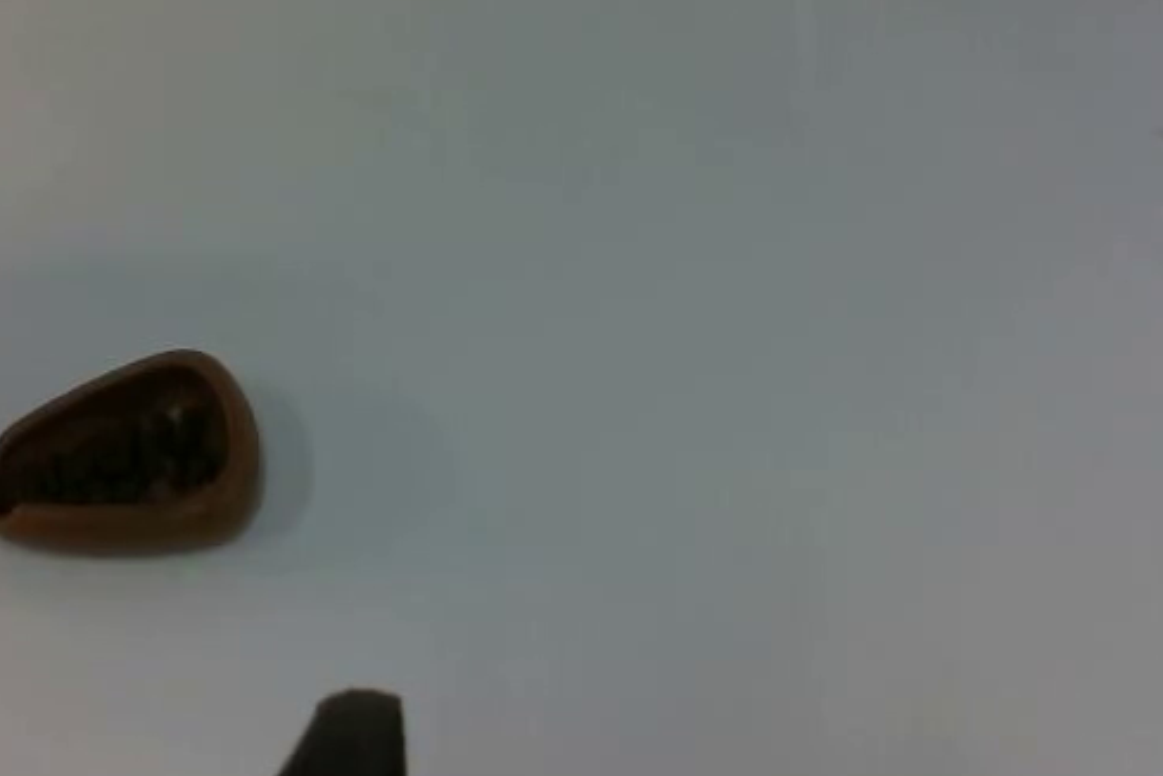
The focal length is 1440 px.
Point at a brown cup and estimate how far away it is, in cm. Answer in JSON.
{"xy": [143, 461], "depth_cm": 48.4}
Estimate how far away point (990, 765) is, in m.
0.412
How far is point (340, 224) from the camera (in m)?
0.575
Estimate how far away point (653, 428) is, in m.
0.498
